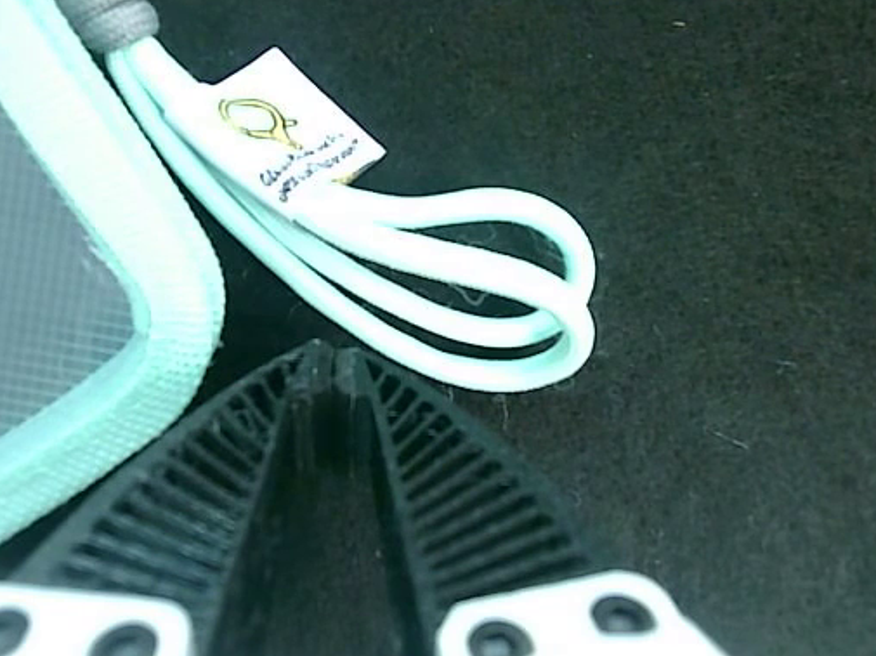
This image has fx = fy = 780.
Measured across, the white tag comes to 1 in.
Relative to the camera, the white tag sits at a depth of 5 in.
